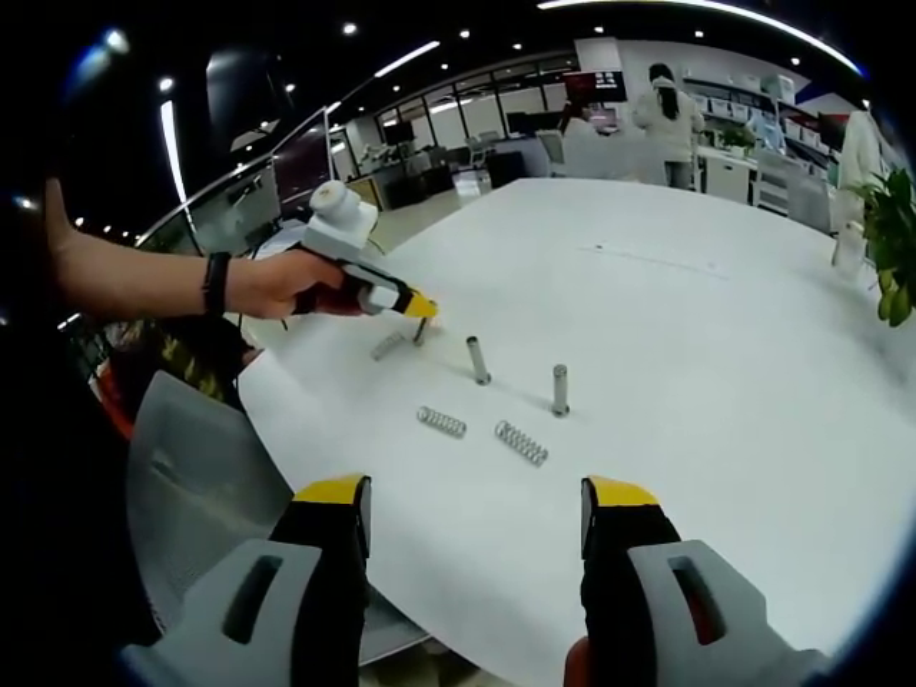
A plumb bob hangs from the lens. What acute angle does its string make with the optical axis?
52°

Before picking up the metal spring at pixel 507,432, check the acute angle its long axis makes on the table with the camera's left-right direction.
51°

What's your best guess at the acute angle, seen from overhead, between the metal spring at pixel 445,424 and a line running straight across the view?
35°

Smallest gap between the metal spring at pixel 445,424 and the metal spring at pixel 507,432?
3.1 cm

